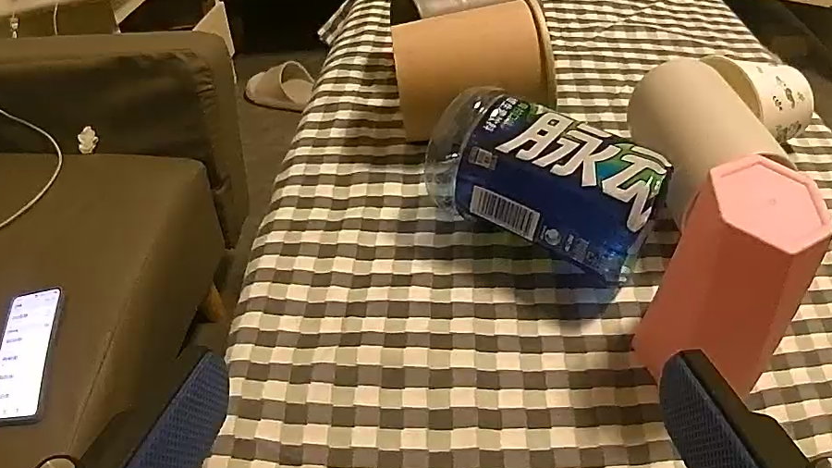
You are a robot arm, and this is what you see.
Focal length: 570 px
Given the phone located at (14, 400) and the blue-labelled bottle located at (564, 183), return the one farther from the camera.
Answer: the phone
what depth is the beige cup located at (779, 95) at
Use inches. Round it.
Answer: 12 in
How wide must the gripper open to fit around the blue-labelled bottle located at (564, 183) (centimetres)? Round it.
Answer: 6 cm
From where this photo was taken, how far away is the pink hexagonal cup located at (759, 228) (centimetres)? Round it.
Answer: 17 cm
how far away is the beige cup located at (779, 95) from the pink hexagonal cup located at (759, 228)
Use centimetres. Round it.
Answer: 19 cm
